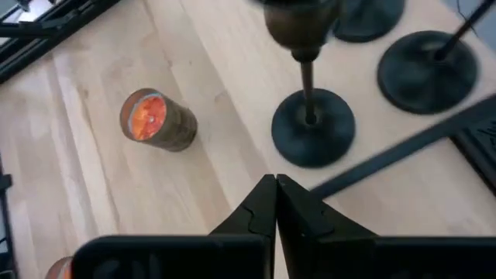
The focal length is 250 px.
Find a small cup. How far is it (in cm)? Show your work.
Position in the image: (173, 136)
Edges: (122, 108), (196, 130)
Size in the image = sqrt((196 - 122)^2 + (130 - 108)^2) = 77 px
Real size: about 11.2 cm
Depth = focal length * real size / size in the image = 250 * 11.2 / 77 = 36.4 cm
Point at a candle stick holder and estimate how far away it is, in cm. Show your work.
Position in the image: (428, 65)
Edges: (431, 31), (462, 99)
Size in the image = sqrt((462 - 431)^2 + (99 - 31)^2) = 75 px
Real size: about 5.8 cm
Depth = focal length * real size / size in the image = 250 * 5.8 / 75 = 19.3 cm
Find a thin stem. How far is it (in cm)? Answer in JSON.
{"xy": [442, 53], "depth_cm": 16.9}
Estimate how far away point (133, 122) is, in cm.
36.0
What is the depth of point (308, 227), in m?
0.06
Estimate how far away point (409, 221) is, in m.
0.31
